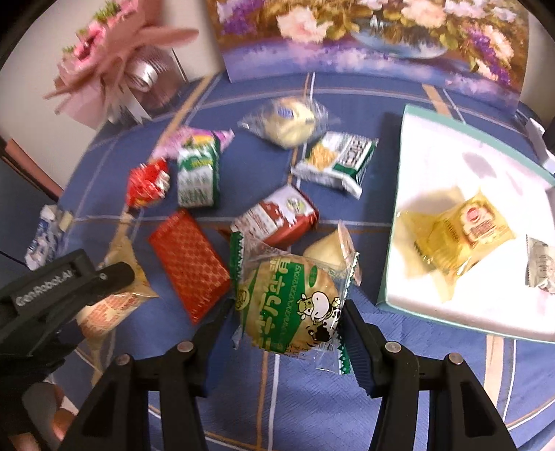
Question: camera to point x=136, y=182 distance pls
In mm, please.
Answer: 220

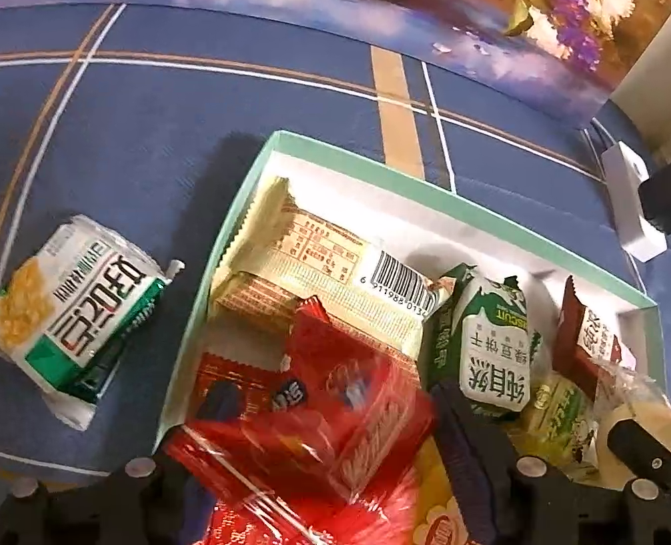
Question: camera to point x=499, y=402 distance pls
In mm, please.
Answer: 155

